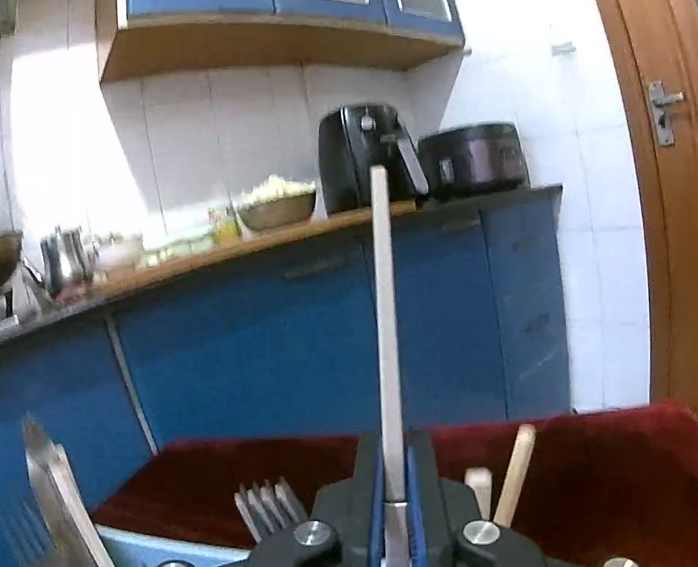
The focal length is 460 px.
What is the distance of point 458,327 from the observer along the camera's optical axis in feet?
3.32

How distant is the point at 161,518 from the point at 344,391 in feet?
1.64

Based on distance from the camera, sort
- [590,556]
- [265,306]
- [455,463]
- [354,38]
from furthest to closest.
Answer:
[354,38]
[265,306]
[455,463]
[590,556]

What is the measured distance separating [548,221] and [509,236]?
22.9cm

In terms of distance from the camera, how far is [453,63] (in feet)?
4.68

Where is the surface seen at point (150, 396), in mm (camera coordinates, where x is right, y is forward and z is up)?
(-293, 604, -157)

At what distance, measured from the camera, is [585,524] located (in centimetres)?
23.0

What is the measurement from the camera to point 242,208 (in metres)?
0.99

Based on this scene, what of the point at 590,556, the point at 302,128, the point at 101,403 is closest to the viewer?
the point at 590,556

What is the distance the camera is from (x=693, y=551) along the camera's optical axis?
165 mm

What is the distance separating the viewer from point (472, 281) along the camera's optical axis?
104.2 centimetres

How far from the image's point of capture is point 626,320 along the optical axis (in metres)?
1.19

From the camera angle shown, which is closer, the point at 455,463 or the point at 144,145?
the point at 455,463

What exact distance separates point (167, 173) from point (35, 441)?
41.32 inches

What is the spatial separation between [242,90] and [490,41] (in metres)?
0.80

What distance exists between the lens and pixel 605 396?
1291 millimetres

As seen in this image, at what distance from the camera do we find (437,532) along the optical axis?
0.08 metres

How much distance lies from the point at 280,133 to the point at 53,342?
0.95 m

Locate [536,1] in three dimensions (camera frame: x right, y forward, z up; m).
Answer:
(0.547, 1.123, 0.892)

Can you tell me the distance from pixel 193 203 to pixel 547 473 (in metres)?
1.07

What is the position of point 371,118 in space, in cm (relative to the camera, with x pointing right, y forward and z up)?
(5.1, 108.4, 41.3)

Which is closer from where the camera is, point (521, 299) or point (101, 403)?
point (101, 403)
